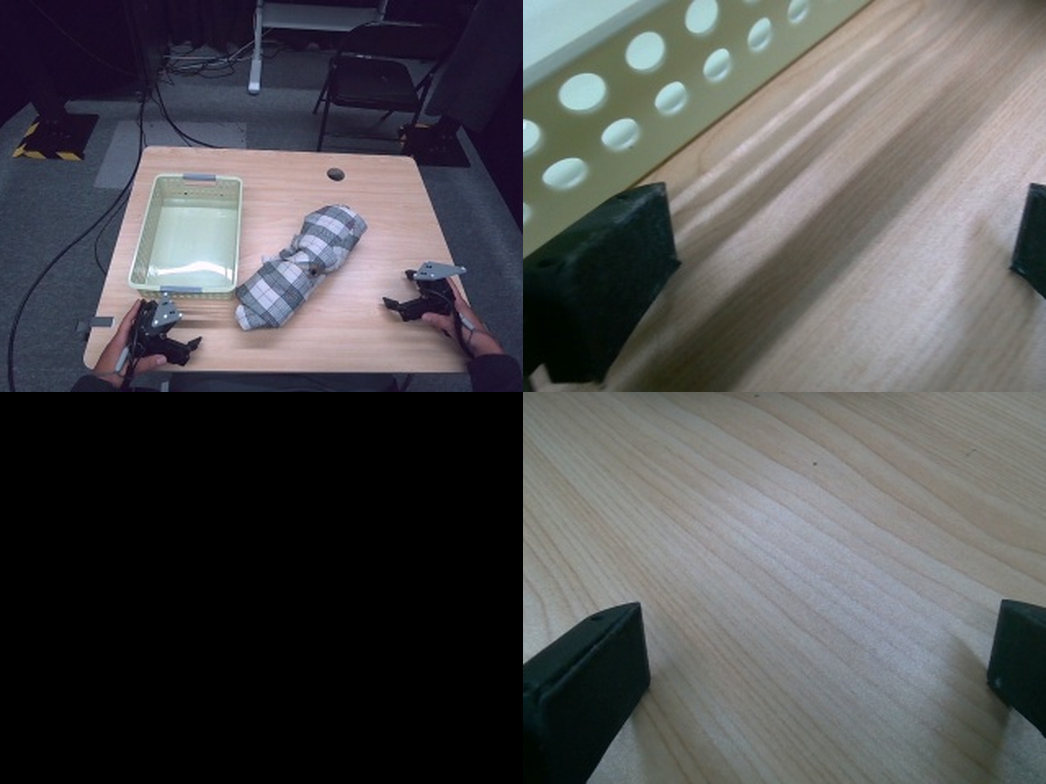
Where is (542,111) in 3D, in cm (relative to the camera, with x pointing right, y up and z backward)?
(-4.6, 1.6, -7.1)

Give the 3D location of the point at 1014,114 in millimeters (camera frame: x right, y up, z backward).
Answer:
(75, 26, -109)

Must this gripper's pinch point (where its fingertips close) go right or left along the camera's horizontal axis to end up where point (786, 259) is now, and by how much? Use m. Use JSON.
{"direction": "left", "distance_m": 0.018}

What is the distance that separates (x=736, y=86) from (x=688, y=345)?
0.072 m

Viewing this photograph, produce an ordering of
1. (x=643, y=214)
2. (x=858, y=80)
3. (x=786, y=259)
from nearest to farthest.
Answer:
(x=643, y=214)
(x=786, y=259)
(x=858, y=80)

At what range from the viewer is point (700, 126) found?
0.107 metres

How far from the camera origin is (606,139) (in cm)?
8.7

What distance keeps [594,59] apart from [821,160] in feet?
0.203

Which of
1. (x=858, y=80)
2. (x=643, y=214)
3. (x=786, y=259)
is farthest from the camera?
(x=858, y=80)

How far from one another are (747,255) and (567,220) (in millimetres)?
47

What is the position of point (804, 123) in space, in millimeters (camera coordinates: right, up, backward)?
(7, 23, -113)

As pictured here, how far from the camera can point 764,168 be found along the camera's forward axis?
0.353 feet

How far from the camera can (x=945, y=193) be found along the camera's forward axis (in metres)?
0.100

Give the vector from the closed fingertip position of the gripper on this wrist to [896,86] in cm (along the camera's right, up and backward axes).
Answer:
(1.8, 4.5, -0.4)

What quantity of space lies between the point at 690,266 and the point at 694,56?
0.177 feet

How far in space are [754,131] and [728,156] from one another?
1.2 cm

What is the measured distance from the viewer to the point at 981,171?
0.102 metres

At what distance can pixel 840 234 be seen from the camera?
0.322ft

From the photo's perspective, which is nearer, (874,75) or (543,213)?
(543,213)

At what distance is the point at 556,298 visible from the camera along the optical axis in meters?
0.058

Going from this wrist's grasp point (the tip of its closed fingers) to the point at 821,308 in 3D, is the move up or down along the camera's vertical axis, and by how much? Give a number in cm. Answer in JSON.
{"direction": "down", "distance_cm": 2.1}

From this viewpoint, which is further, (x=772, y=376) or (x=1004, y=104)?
(x=1004, y=104)

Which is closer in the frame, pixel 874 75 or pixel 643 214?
pixel 643 214

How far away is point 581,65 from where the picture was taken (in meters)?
0.070

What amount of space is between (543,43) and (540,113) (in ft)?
0.271

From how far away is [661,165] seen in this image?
110 millimetres

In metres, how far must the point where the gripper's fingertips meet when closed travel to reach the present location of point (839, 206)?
0.012
